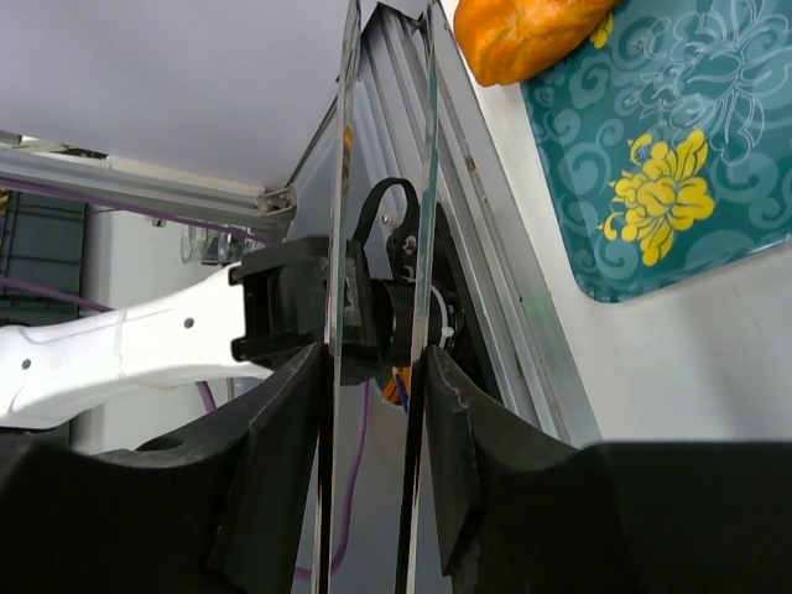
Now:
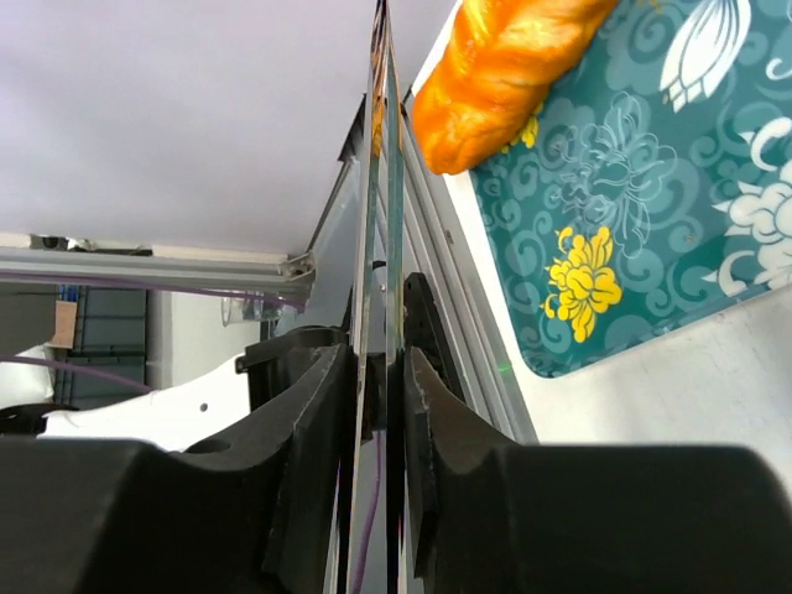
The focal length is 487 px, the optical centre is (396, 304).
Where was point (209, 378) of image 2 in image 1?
[195, 291]
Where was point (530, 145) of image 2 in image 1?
[600, 44]
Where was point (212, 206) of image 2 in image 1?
[187, 116]
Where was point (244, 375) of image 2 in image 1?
[239, 287]
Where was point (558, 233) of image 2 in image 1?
[631, 142]
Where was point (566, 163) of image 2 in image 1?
[649, 62]
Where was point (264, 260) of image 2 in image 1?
[238, 190]
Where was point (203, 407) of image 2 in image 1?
[188, 323]
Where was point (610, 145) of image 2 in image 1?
[717, 35]
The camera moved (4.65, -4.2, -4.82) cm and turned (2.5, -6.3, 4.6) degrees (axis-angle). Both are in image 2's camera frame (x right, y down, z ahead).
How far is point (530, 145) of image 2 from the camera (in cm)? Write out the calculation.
Match in image 1: (600, 44)
Lens distortion: small
With the camera's turn undone = (600, 44) rotated by (-2.5, 6.3, -4.6) degrees = (639, 40)
Disparity in x = 639 - 530 = 109 px
Pixels from centre = 639 - 396 = 243 px
Depth = (focal length * move right - pixels from centre * move ahead) / disparity = (487 * 4.65 - 243 * (-4.82)) / 109 = (2264.55 - (-1171.26)) / 109 = 3435.81 / 109 = 31.5 cm
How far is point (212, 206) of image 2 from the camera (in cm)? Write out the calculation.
Match in image 1: (187, 116)
Lens distortion: small
With the camera's turn undone = (187, 116) rotated by (-2.5, 6.3, -4.6) degrees = (238, 161)
Disparity in y = 161 - 206 = -45 px
Pixels from centre = 161 - 304 = -143 px
Depth = (focal length * move down - pixels from centre * move ahead) / disparity = (487 * (-4.2) - (-143) * (-4.82)) / (-45) = (-2045.4 - 689.26) / (-45) = -2734.66 / (-45) = 60.8 cm
